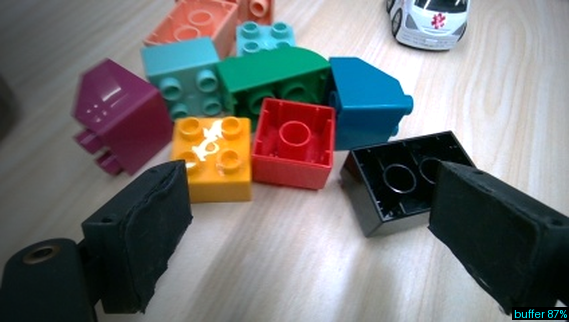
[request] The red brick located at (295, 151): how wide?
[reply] It's about 3.3 centimeters across.
